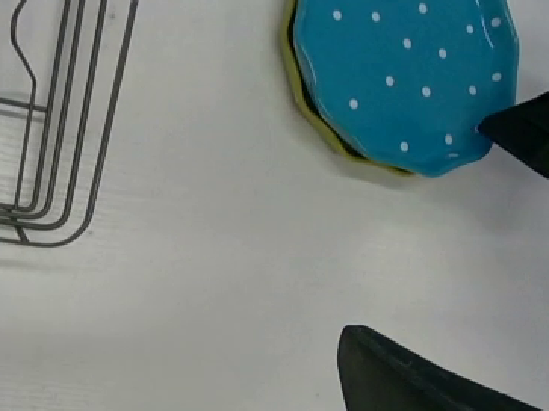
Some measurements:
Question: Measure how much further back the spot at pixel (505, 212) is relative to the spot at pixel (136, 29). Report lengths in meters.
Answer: 0.130 meters.

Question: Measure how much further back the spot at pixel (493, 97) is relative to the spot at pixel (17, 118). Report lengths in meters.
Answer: 0.135 meters.

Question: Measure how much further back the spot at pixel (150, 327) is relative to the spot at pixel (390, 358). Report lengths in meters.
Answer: 0.270 meters.

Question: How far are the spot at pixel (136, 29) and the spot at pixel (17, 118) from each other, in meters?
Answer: 0.101 meters.

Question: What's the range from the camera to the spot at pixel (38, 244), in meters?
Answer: 0.361 meters.

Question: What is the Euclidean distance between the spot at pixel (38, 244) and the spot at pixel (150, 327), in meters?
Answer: 0.093 meters.

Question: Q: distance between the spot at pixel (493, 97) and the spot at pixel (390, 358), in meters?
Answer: 0.420 meters.

